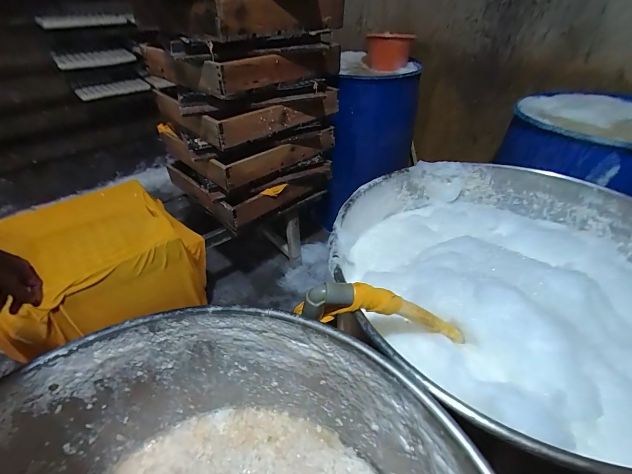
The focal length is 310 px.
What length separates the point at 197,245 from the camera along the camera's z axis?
4.146 feet

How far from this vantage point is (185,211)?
5.891ft

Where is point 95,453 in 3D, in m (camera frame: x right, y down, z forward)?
(-0.443, 0.435, 0.623)

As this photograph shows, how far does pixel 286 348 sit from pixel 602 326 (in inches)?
24.59

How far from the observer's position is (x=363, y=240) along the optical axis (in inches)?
35.04

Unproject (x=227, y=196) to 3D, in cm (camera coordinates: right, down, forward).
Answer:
(-33.8, -15.3, 117.6)

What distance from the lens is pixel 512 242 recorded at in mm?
832

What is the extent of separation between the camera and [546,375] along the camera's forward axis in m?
0.537

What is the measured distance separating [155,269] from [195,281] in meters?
0.206

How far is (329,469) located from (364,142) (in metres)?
1.379

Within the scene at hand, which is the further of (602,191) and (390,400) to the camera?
(602,191)

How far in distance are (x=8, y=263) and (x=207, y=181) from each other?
738 millimetres

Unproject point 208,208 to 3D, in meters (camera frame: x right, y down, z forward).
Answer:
(-0.452, -0.118, 1.299)

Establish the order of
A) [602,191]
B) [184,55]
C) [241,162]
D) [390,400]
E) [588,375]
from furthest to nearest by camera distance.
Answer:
[241,162], [184,55], [602,191], [588,375], [390,400]

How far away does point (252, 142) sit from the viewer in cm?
112.4

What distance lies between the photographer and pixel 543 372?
1.771ft

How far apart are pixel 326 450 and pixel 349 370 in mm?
316

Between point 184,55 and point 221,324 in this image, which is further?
point 184,55

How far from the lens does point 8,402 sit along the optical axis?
0.461 meters

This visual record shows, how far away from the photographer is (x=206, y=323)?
55.4cm

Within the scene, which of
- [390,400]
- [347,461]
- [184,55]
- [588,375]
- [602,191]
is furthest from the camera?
[184,55]

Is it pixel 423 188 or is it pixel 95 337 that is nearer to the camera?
pixel 95 337

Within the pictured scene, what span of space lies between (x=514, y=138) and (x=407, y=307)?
32.92 inches
